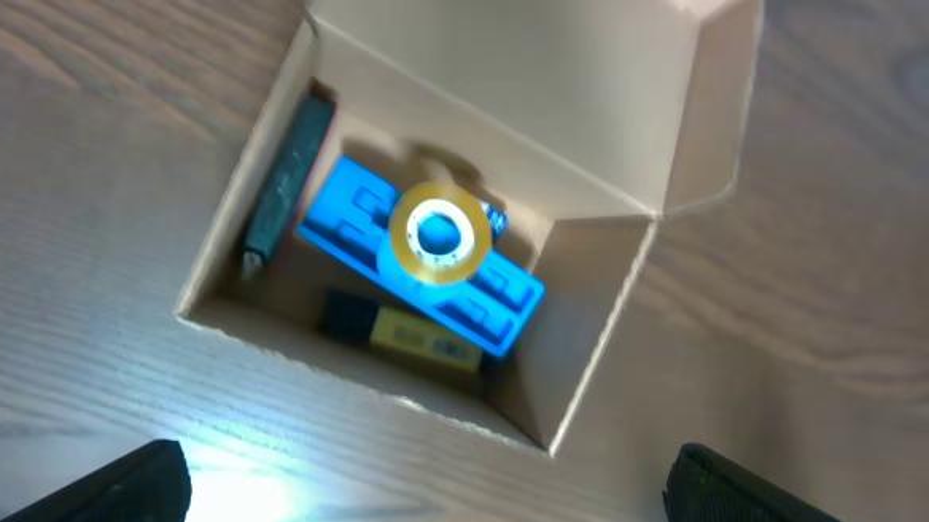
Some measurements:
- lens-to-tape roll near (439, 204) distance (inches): 11
